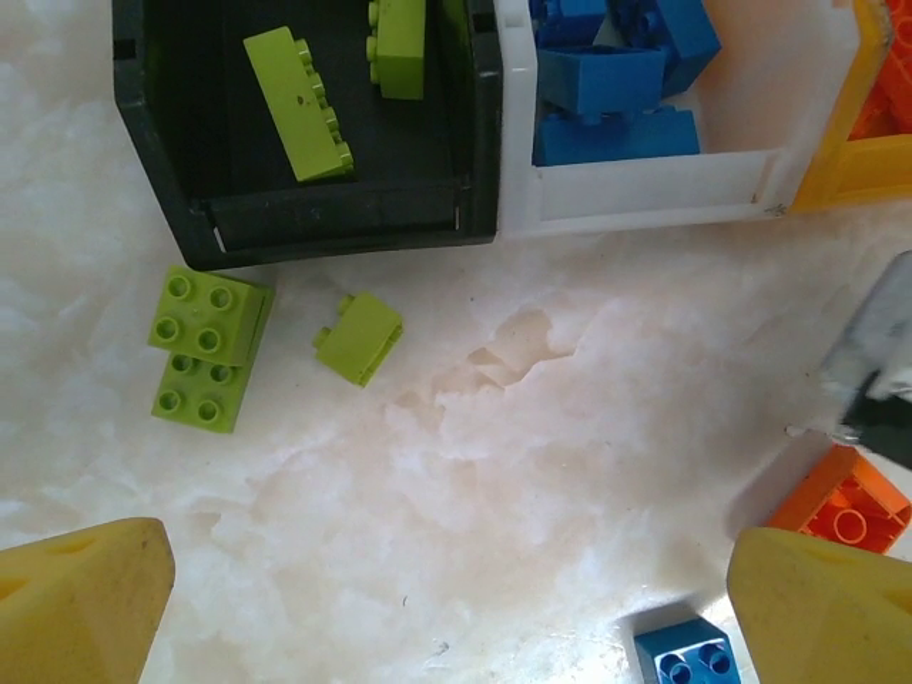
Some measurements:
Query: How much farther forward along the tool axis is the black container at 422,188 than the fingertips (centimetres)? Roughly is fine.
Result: 14cm
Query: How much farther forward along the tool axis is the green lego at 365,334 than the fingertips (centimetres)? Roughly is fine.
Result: 12cm
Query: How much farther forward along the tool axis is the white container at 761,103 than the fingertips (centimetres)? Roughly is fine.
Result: 17cm
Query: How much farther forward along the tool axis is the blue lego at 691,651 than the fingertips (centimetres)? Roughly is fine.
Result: 7cm
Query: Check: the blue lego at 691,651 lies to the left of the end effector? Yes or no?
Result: no
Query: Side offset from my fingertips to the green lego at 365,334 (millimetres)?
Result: 32mm left
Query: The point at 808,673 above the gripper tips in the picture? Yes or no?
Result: no
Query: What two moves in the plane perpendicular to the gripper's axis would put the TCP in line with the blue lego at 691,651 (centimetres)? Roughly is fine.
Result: 9cm right and 13cm down
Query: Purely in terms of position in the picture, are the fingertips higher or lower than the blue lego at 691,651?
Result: higher
